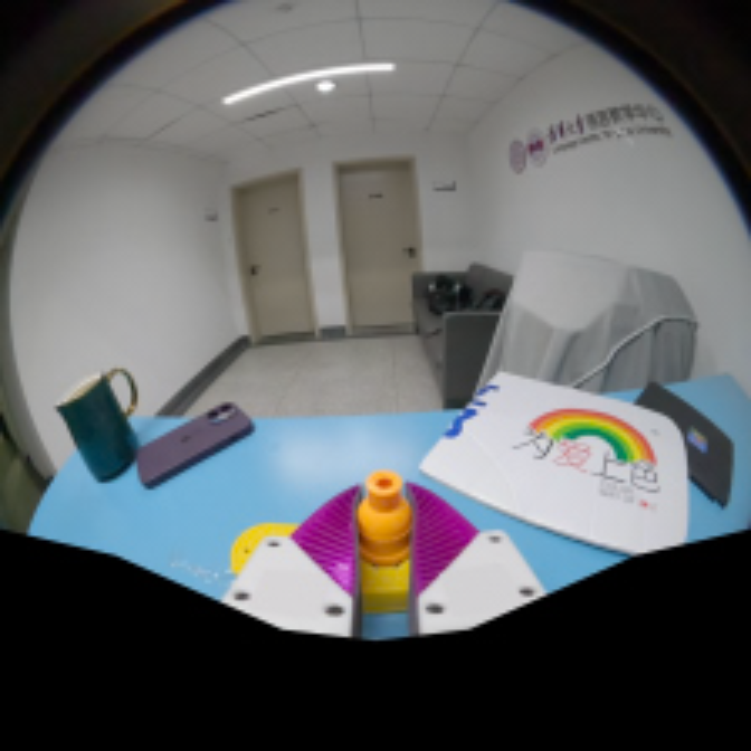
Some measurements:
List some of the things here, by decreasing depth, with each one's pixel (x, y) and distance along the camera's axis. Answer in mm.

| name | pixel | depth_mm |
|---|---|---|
| black bag | [447, 293] | 2362 |
| black bag | [494, 300] | 1857 |
| gray sofa | [457, 343] | 1502 |
| purple smartphone | [226, 424] | 322 |
| white rainbow box | [601, 471] | 199 |
| yellow plastic object | [239, 554] | 145 |
| yellow plastic object | [383, 588] | 128 |
| yellow plastic object | [383, 514] | 126 |

